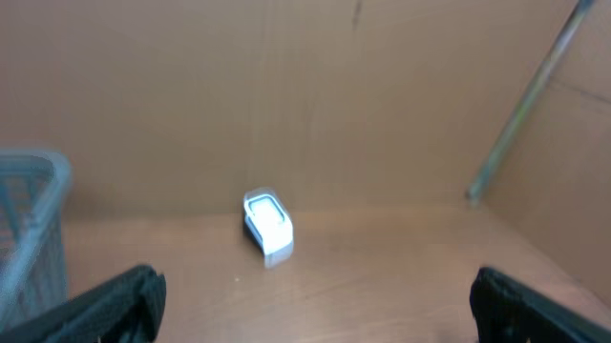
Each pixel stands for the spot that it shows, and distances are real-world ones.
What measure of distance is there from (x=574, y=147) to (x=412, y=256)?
559 mm

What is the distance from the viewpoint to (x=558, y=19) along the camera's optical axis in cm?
82.8

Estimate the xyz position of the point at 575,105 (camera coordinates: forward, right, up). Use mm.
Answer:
(862, 755, 188)

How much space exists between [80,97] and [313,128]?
490mm

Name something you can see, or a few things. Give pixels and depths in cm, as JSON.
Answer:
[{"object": "metal pole", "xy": [525, 95], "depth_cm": 94.3}]

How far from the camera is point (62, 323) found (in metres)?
0.061

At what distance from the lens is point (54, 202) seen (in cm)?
38.0

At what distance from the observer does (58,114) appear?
594 mm

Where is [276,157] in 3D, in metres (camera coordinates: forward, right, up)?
(0.791, -0.077, 0.037)

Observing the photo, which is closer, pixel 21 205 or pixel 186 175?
pixel 21 205

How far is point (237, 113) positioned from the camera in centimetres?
69.9

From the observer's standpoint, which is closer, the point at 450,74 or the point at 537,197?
the point at 450,74

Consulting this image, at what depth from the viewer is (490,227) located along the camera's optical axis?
3.418ft

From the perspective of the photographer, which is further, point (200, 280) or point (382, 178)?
point (382, 178)

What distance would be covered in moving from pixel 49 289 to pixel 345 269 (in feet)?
1.863

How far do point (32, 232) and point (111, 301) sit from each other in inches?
14.72

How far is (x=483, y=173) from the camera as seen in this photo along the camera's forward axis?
108.6 cm

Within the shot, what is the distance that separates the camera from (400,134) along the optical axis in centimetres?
87.6
